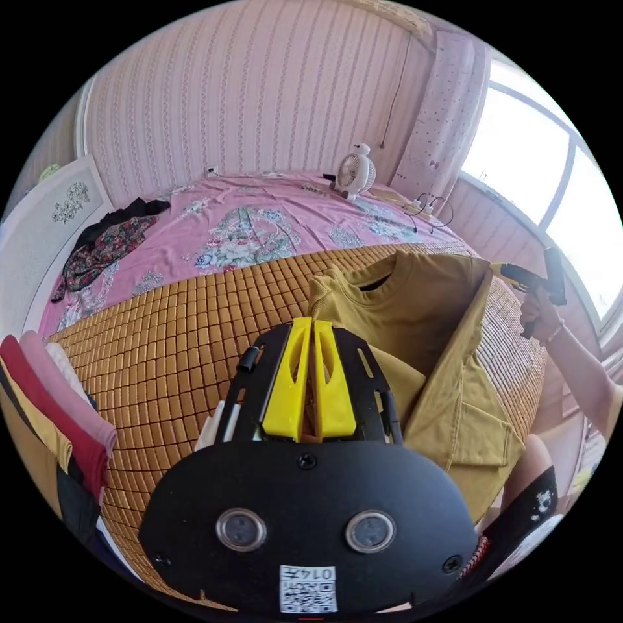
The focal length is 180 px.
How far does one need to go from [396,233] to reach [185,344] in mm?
924

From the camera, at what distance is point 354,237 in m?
0.66

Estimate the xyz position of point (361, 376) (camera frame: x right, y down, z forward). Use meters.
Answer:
(0.022, 0.027, 0.082)

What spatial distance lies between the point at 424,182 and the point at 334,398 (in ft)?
7.02

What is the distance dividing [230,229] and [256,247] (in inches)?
6.61

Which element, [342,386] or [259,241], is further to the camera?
[259,241]

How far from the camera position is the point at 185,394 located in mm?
257

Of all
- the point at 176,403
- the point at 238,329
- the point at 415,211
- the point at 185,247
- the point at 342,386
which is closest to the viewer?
the point at 342,386

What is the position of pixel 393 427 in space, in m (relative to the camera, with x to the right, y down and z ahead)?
(0.031, 0.043, 0.061)

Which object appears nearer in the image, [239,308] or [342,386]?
[342,386]

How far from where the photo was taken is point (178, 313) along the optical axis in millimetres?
348

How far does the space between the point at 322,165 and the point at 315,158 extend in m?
0.08

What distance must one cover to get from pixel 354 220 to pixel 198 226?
2.187ft

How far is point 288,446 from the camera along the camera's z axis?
0.05 metres

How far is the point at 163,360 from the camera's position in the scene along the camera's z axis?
28.0 cm

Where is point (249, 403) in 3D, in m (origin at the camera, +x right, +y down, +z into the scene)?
(-0.026, 0.034, 0.067)

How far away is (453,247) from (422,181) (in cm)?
107.4

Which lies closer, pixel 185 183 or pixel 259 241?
pixel 259 241

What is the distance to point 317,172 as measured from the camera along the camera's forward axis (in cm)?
126.0

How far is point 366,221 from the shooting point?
2.562ft

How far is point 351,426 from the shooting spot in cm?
6.2

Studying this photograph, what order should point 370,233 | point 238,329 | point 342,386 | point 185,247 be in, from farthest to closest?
point 370,233
point 185,247
point 238,329
point 342,386

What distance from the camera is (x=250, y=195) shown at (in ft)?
2.60
